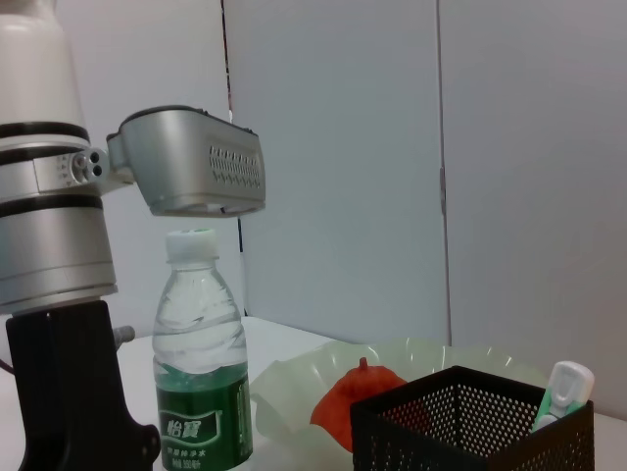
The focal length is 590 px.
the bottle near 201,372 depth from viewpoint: 36.5cm
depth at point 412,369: 52.3cm
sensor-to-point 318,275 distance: 78.8cm
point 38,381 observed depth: 23.7cm
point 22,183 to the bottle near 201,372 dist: 17.1cm
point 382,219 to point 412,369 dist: 21.0cm
